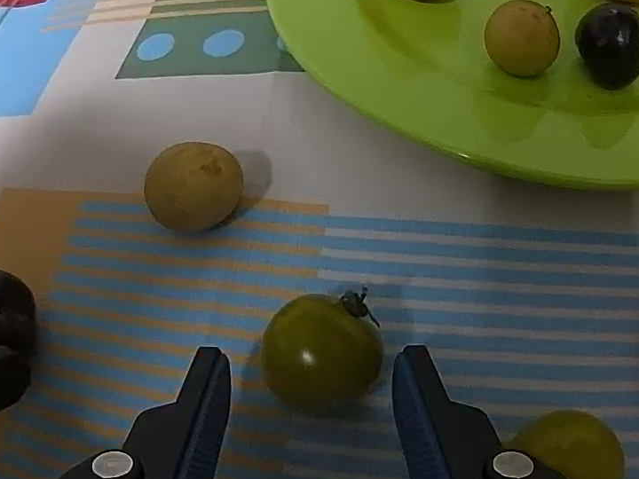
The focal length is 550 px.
The real-world width of the green tomato seen at column 319, row 350 is close to 2.8 cm.
The green tomato seen at column 319, row 350 sits 11.6 cm from the camera.
